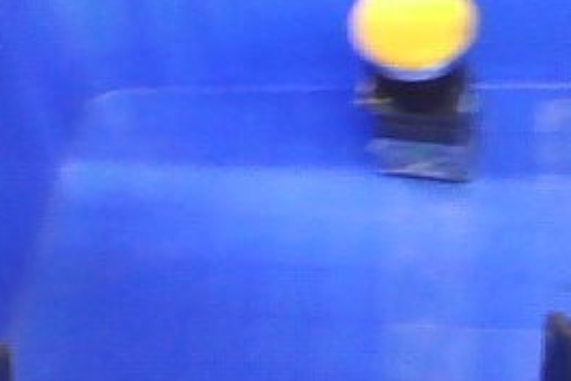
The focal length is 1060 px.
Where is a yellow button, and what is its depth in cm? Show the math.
Position in the image: (412, 26)
Endpoints: (350, 26), (475, 26)
Span in the image = 475 − 350 = 125 px
Real span ≈ 4.1 cm
Depth = focal length × real span ÷ span in the image = 1060 × 4.1 ÷ 125 = 34.8 cm
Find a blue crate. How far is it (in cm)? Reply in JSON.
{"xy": [24, 93], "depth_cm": 41.9}
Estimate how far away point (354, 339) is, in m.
0.374
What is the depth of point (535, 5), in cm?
39.0
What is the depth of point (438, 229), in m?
0.395
